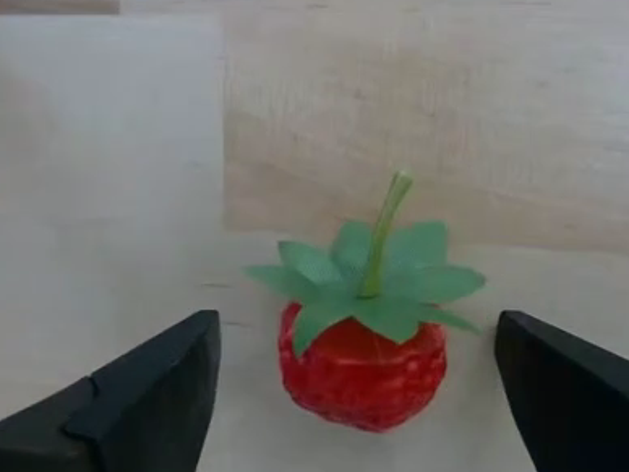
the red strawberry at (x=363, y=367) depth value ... 8.5 cm
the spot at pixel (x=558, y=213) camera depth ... 10.1 cm
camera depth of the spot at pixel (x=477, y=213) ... 10.4 cm
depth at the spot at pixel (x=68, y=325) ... 12.6 cm
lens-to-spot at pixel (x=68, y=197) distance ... 11.8 cm
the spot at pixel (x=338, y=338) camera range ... 8.7 cm
